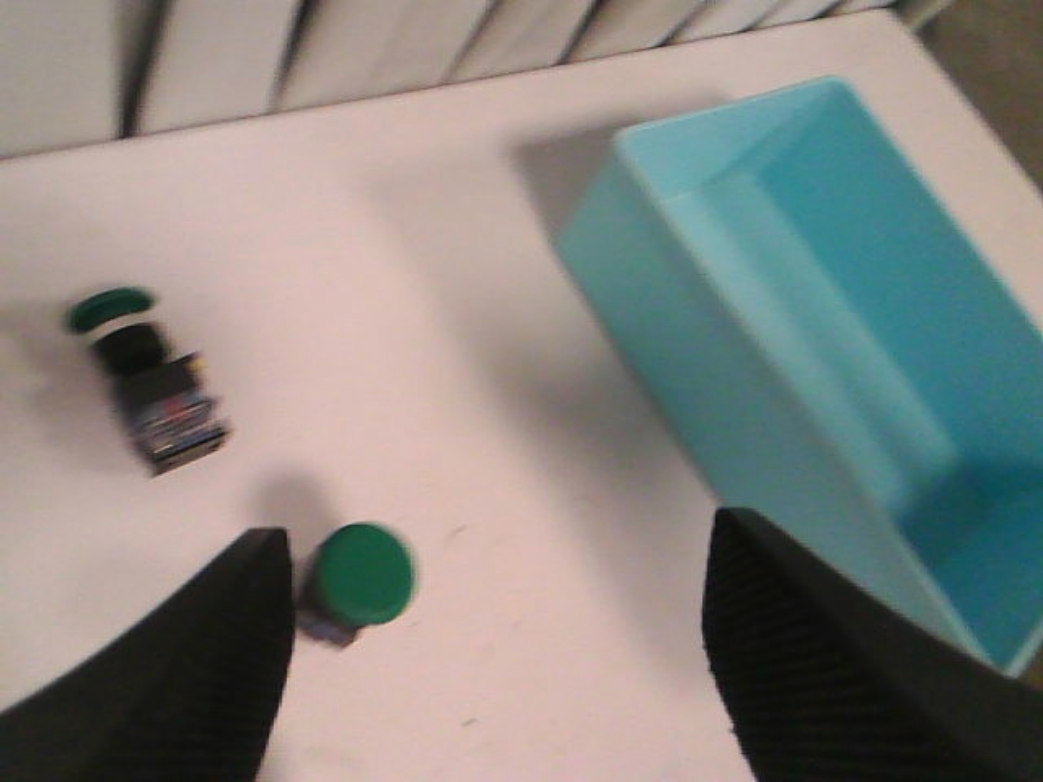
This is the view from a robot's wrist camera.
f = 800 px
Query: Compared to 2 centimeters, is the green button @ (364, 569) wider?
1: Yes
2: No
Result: 1
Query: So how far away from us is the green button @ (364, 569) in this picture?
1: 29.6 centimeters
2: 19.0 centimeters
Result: 1
